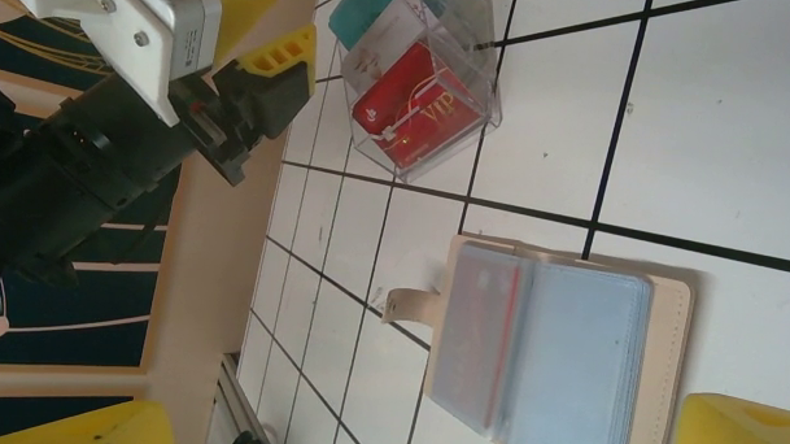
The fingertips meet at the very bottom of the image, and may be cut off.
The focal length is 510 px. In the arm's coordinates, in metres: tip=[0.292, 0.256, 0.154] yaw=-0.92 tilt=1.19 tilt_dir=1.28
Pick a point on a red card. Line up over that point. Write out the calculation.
Red card: pixel (479, 331)
Spot straight below the gripper: (781, 426)
Offset right in the image ≈ -0.131 m
Offset up in the image ≈ 0.054 m
Image right, in the arm's axes = (cos(yaw), sin(yaw)) = (cos(-0.92), sin(-0.92)) = (0.606, -0.796)
Image up, in the arm's axes = (-sin(yaw), cos(yaw)) = (0.796, 0.606)
Move = offset right * image right + offset up * image up = -0.131 * (0.606, -0.796) + 0.054 * (0.796, 0.606) = (-0.036, 0.137) m
New position = tip + move = (0.292, 0.256) + (-0.036, 0.137) = (0.256, 0.393) m
Length of the move = sqrt((-0.036)^2 + 0.137^2) = 0.142 m
Already lined up (within 0.02 m)? 0.142 >= 0.02, so no
